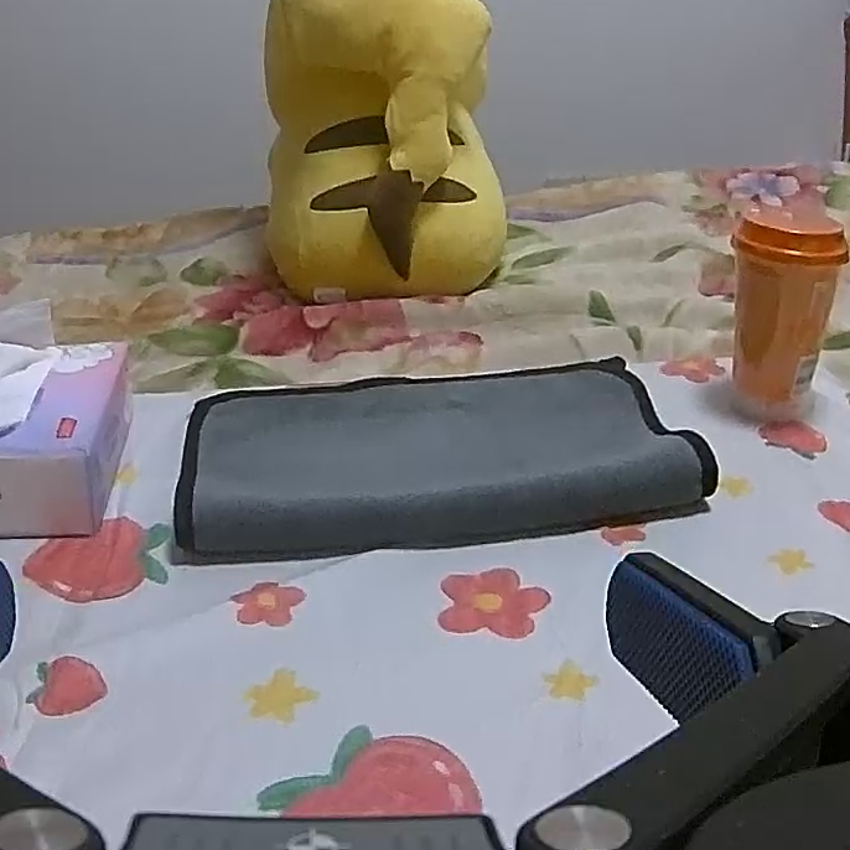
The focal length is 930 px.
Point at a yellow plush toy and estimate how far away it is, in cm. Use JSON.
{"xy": [381, 175], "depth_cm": 80.9}
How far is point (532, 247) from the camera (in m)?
1.010
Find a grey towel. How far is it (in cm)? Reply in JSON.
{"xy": [305, 472], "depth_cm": 52.0}
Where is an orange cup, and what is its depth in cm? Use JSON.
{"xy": [793, 254], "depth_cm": 52.4}
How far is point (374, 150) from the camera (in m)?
0.836
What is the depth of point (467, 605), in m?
0.426
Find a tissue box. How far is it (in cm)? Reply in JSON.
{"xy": [43, 477], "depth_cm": 48.0}
